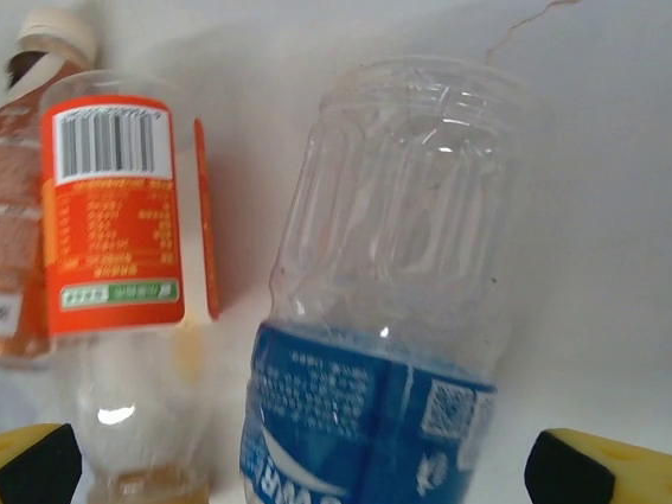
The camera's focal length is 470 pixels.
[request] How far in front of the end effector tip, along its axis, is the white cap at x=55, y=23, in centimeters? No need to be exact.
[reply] 17 cm along the approach axis.
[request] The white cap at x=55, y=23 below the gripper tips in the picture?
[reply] No.
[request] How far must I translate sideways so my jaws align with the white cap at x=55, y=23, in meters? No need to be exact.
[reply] From here, 0.11 m to the left.
